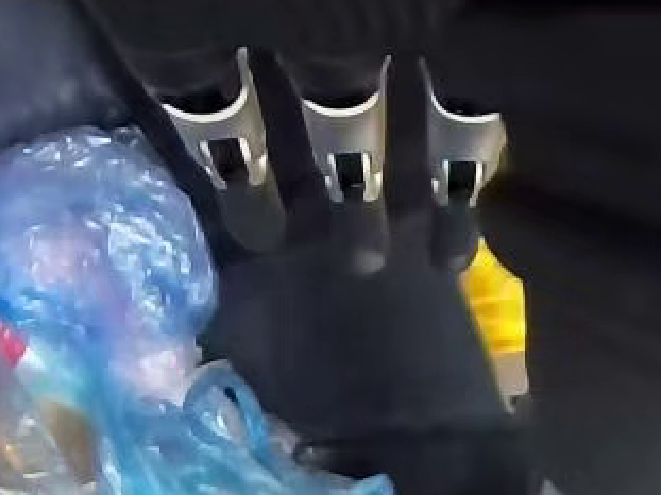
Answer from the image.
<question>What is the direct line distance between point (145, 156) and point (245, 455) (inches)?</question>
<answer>~7.0 in</answer>
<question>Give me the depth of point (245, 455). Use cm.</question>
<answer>Maybe 35.5 cm.</answer>
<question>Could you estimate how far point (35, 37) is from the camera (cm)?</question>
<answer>I'd say 26.1 cm.</answer>
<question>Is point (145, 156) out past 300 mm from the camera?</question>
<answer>yes</answer>
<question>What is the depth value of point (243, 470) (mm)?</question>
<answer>Somewhere near 347 mm.</answer>
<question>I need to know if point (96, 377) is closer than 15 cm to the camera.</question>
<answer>no</answer>
